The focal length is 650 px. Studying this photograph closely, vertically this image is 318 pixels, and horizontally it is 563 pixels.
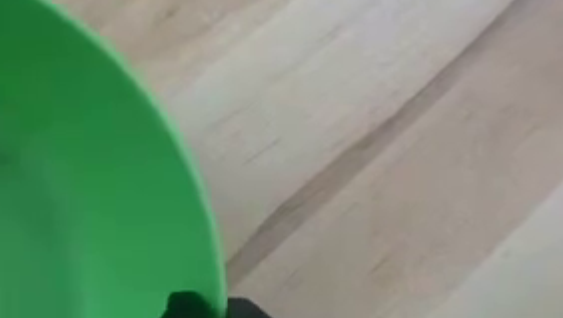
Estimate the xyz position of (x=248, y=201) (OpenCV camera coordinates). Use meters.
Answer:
(-0.008, 0.010, 0.151)

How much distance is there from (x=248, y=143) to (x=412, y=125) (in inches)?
1.81

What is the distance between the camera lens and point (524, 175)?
191 millimetres

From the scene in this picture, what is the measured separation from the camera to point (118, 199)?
0.408 feet

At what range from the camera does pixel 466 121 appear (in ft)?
0.60

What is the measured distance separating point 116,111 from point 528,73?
12.3 cm

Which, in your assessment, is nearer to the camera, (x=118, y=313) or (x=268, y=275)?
(x=118, y=313)

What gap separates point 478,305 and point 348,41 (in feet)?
0.26

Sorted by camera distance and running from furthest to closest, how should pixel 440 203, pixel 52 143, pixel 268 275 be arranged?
pixel 440 203 → pixel 268 275 → pixel 52 143

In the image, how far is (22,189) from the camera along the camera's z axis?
0.423 feet

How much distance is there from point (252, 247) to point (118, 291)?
3.5 centimetres

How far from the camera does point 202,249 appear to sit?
112mm

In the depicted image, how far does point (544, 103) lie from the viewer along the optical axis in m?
0.20

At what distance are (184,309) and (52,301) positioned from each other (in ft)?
0.16

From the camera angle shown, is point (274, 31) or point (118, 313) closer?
point (118, 313)

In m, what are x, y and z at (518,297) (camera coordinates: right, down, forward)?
(0.064, 0.038, 0.191)

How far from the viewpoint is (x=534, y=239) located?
0.634ft

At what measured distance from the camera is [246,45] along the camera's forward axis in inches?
5.96

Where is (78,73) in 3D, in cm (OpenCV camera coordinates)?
(-3.7, -1.6, 11.4)

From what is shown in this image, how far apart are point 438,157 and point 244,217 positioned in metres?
0.06

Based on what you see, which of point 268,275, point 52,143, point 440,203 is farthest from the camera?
point 440,203

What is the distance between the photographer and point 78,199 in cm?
12.9

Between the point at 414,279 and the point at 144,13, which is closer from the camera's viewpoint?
the point at 144,13
